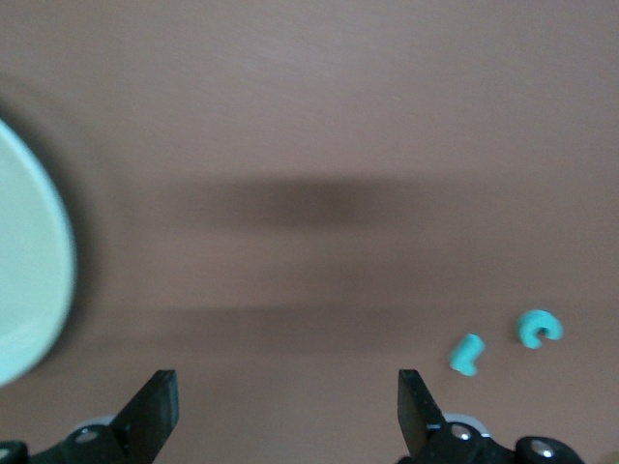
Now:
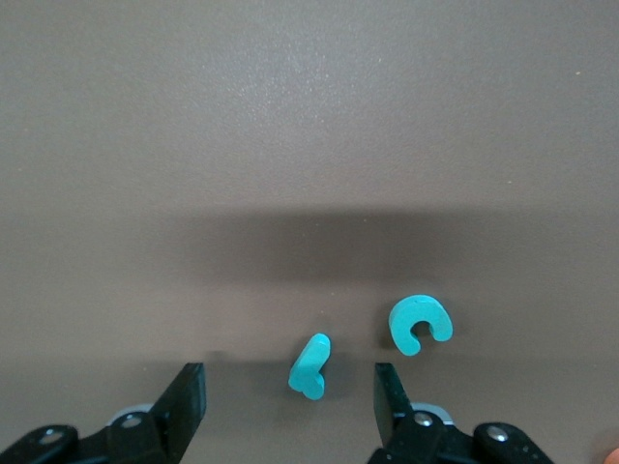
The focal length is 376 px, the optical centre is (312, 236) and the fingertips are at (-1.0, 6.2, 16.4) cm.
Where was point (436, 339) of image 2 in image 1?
[552, 339]
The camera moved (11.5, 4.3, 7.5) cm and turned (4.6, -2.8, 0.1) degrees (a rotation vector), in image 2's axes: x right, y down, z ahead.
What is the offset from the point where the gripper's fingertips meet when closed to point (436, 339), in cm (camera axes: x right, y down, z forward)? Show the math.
Match in image 1: (552, 339)
Lens distortion: small
Corrected for the turn = (552, 339) rotated by (-4.6, 2.8, -0.1) degrees = (586, 376)
Disparity in x = 586 − 436 = 150 px
Pixels from centre = 586 − 312 = 274 px
Depth = (focal length × move right − pixels from centre × move ahead) / disparity = (376 × 11.5 − 274 × 7.5) / 150 = (4324 − 2055) / 150 = 2269 / 150 = 15.1 cm
Right of the camera = (x − centre x) × depth / focal length = (436 − 312) × 15.1 / 376 = 5.0 cm
Down from the camera = (y − centre y) × depth / focal length = (339 − 236) × 15.1 / 376 = 4.1 cm
From the fingertips = (right, down, depth) − fingertips = (5.0, 4.1, 15.1) − (-1.0, 6.2, 16.4) = (6.0, -2.1, -1.3) cm
Would closing now pinch that exact spot? no
